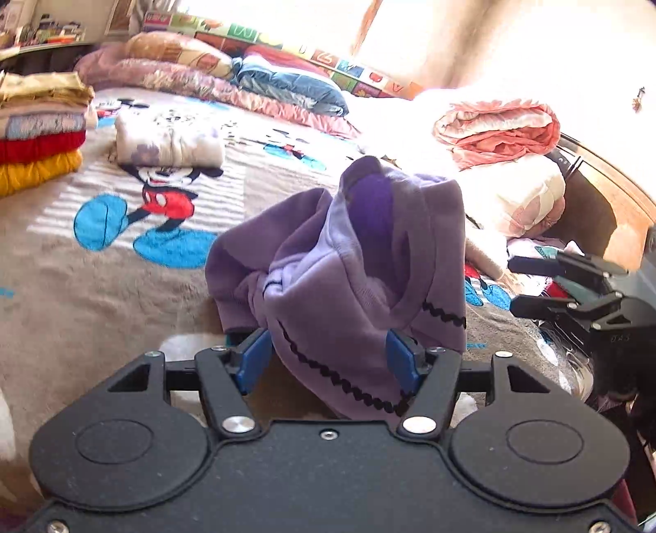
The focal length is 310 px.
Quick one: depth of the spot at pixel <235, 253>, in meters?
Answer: around 0.265 m
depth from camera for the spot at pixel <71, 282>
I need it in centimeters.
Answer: around 21.9 cm
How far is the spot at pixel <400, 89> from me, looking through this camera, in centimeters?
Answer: around 173.6 cm
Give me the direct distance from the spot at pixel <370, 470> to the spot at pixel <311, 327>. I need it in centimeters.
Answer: around 15.0 cm
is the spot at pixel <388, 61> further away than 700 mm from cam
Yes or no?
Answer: yes
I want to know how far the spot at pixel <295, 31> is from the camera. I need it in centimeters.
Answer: around 139.5 cm
